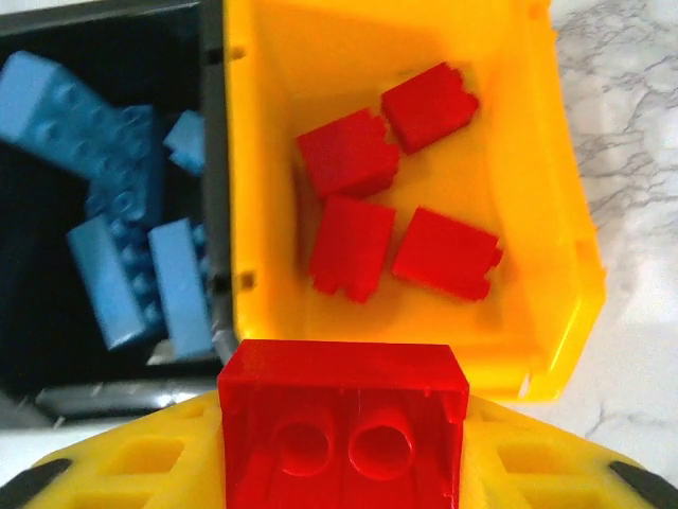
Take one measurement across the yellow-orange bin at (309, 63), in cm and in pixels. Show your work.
Real size: about 12.1 cm
Edges: (231, 199), (584, 199)
Size in the image = 584 - 231 = 353 px
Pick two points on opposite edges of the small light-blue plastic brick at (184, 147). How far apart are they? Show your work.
Real size: about 2.8 cm
Edges: (184, 111), (184, 169)
Size in the image = 169 - 111 = 58 px
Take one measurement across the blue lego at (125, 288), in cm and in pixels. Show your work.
Real size: about 6.5 cm
Edges: (98, 215), (143, 338)
Size in the image = sqrt((143 - 98)^2 + (338 - 215)^2) = 131 px
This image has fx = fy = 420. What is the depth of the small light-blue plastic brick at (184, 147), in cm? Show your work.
Distance = focal length * real size / size in the image = 420 * 2.8 / 58 = 20.3 cm
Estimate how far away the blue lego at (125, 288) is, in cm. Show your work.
Distance = focal length * real size / size in the image = 420 * 6.5 / 131 = 20.8 cm
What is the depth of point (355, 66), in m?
0.21
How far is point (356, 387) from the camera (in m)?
0.08
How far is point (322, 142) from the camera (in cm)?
19.7
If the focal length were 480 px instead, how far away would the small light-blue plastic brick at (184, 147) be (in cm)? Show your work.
Distance = focal length * real size / size in the image = 480 * 2.8 / 58 = 23.2 cm
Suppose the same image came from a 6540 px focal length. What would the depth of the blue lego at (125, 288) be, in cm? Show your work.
Distance = focal length * real size / size in the image = 6540 * 6.5 / 131 = 324.5 cm
